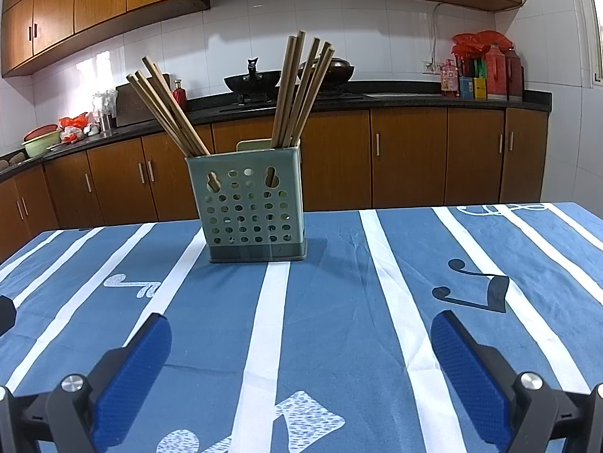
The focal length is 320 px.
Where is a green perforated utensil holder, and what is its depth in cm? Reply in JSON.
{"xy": [247, 191], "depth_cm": 35.5}
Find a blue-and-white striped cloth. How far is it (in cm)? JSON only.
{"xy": [302, 423], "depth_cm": 18.7}
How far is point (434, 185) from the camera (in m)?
1.54
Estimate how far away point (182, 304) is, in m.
0.32
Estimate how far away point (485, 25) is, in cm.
162.4
